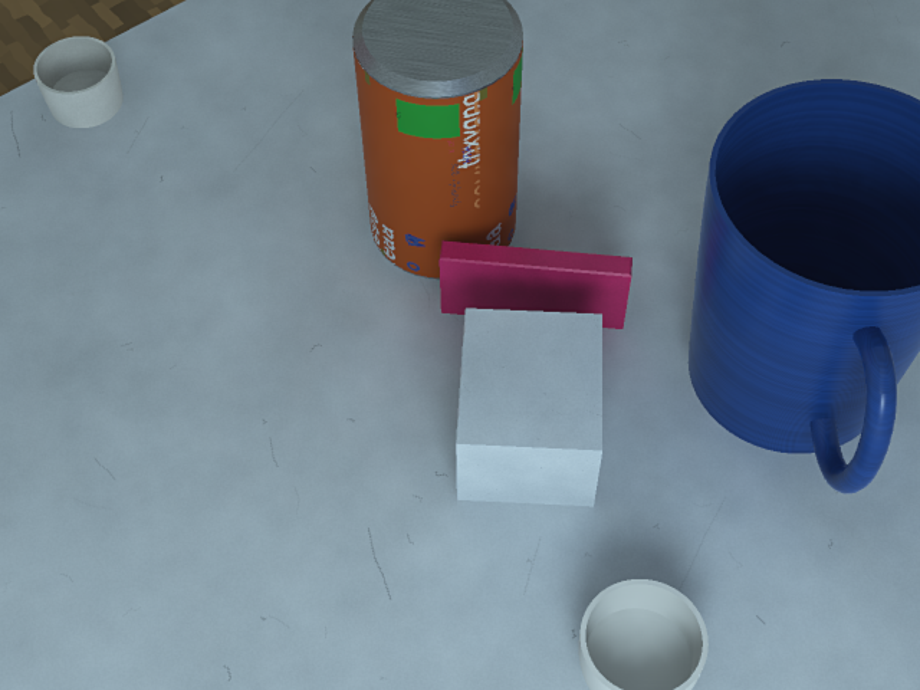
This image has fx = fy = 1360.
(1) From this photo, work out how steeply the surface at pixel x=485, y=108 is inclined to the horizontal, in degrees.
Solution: 90
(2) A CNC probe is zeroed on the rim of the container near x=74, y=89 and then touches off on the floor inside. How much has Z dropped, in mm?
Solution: 20
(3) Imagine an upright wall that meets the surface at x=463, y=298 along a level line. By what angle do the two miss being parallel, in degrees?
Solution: 0
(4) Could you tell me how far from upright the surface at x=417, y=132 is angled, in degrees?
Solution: 0
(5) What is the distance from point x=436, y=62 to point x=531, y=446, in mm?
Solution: 148
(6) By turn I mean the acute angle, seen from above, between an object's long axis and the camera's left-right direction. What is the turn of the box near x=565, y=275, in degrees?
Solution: 7
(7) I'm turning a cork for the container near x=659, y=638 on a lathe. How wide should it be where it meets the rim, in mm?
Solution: 42
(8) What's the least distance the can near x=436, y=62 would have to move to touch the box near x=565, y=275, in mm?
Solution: 5
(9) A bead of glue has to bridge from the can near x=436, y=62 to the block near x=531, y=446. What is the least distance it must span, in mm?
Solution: 46
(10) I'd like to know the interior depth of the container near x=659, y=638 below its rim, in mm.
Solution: 20
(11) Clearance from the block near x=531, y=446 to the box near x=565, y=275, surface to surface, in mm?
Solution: 25
